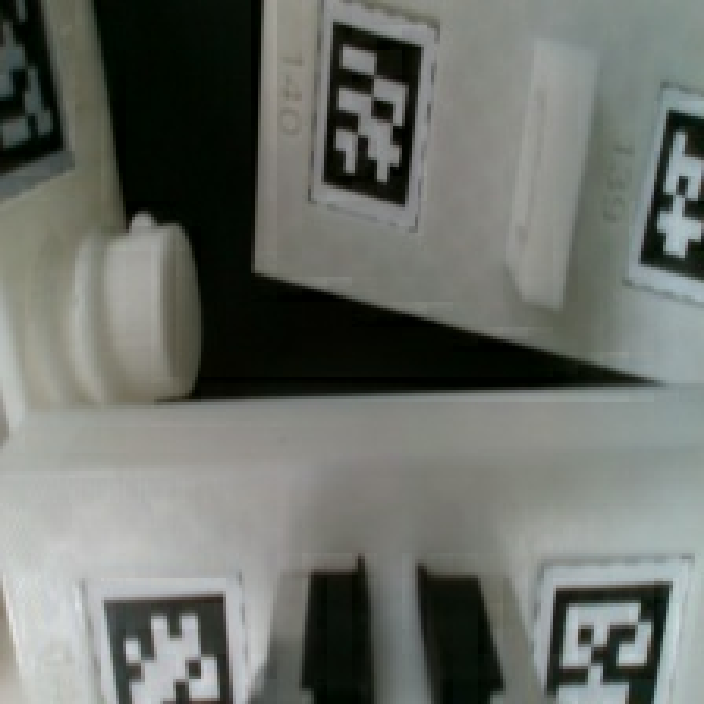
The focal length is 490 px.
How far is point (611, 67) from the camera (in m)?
0.108
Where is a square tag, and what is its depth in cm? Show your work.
Position in the image: (375, 67)
Edges: (319, 109), (429, 120)
Apparent size = sqrt((429 - 319)^2 + (120 - 109)^2) = 111 px
True size ≈ 2.5 cm
Distance from the camera = focal length * true size / apparent size = 490 * 2.5 / 111 = 11.0 cm
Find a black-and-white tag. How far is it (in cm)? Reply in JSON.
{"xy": [667, 237], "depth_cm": 11.4}
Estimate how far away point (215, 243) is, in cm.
13.2
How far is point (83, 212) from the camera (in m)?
0.115
